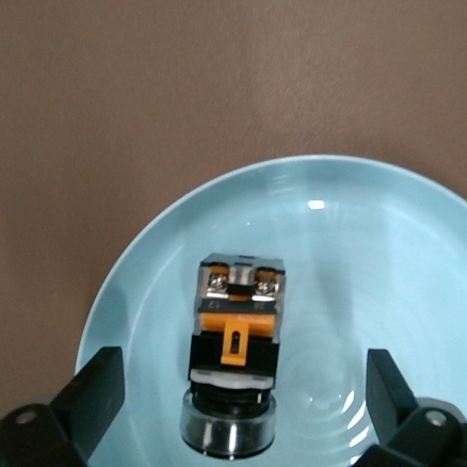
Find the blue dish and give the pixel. [439, 275]
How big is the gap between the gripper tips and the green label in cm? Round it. not in frame
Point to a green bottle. no green bottle visible
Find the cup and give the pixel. not in frame
